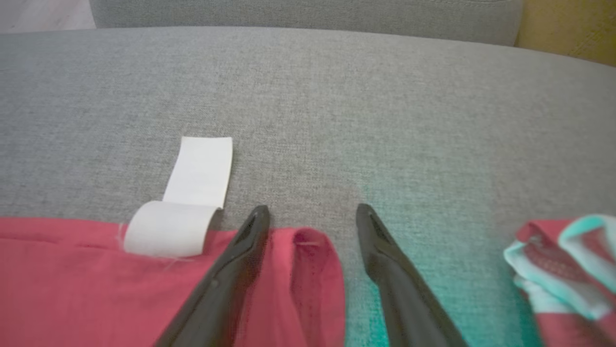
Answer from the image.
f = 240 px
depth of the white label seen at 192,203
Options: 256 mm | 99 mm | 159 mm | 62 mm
99 mm
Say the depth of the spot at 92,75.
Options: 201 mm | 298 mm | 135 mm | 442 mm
135 mm
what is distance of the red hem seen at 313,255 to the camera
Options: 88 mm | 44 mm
88 mm
